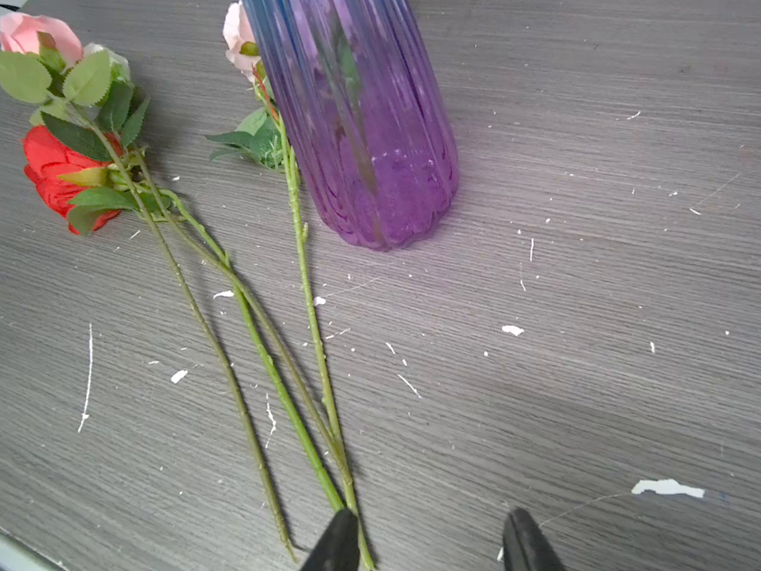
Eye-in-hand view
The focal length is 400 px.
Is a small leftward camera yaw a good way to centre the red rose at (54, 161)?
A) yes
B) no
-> A) yes
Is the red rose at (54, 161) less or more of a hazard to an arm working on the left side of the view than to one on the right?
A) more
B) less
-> A) more
